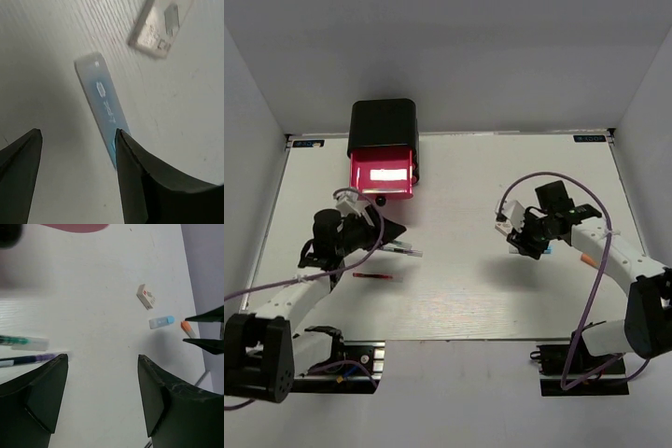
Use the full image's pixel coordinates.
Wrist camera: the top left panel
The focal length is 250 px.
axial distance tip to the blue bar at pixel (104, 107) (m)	0.05
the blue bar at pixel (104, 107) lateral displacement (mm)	20 to the right
